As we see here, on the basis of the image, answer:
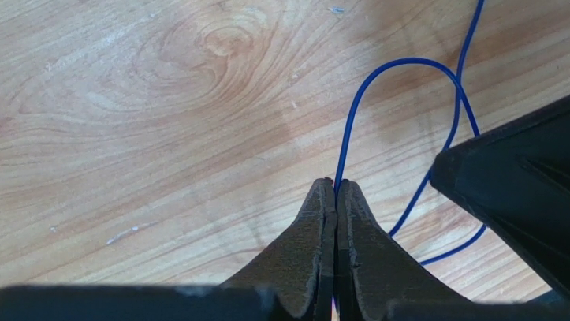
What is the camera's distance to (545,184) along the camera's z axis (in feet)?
0.433

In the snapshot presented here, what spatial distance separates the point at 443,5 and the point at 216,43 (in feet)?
0.265

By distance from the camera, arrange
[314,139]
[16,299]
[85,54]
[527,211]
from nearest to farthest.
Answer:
[16,299]
[527,211]
[85,54]
[314,139]

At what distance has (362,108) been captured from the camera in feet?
0.612

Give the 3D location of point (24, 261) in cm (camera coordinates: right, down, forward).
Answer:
(-9.2, 3.6, 19.4)

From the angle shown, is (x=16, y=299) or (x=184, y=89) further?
(x=184, y=89)

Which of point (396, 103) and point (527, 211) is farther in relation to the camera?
point (396, 103)

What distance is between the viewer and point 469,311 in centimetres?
3.1

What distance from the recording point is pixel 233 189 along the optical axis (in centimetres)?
19.3

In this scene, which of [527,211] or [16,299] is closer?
[16,299]

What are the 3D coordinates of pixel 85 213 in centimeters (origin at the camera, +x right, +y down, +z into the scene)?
(-7.0, 1.8, 19.0)

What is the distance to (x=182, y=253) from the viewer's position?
0.201 m

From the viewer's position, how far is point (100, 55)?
169mm

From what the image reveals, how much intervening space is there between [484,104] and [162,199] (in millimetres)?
127

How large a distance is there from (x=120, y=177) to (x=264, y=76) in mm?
62

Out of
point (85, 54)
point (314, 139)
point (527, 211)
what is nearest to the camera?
point (527, 211)

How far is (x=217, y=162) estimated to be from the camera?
0.188 metres

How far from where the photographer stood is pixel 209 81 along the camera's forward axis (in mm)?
177

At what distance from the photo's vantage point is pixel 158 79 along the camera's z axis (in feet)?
0.572

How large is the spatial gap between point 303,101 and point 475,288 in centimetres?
12.0

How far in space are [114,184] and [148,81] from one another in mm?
40

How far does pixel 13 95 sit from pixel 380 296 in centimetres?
14.7

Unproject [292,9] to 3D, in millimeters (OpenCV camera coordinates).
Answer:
(3, -51, 170)
